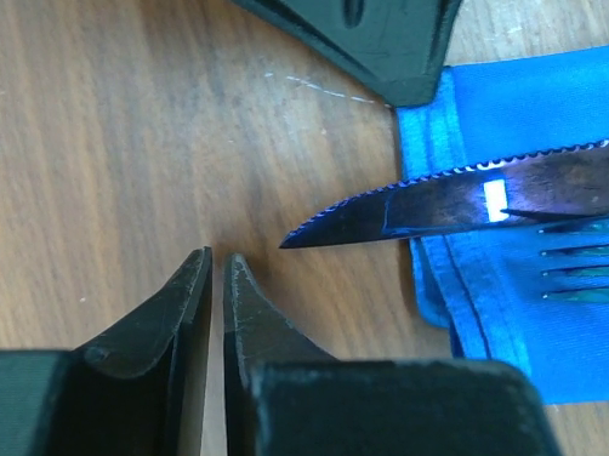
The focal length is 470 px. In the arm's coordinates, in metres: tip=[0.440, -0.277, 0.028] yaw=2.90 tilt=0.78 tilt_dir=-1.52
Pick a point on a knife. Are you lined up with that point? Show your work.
Knife: at (558, 184)
Going straight down, the gripper lands at: (226, 256)
Error right in the image ≈ 0.091 m
Error up in the image ≈ 0.029 m
Image right, in the arm's axes = (cos(yaw), sin(yaw)) = (cos(2.90), sin(2.90)) = (-0.971, 0.239)
Image up, in the arm's axes = (-sin(yaw), cos(yaw)) = (-0.239, -0.971)
Move = error right * image right + error up * image up = 0.091 * (-0.971, 0.239) + 0.029 * (-0.239, -0.971) = (-0.095, -0.006) m
New position = tip + move = (0.440, -0.277) + (-0.095, -0.006) = (0.345, -0.283) m
Distance to move = sqrt((-0.095)^2 + (-0.006)^2) = 0.095 m
Lined up (within 0.02 m)? 0.095 >= 0.02, so no
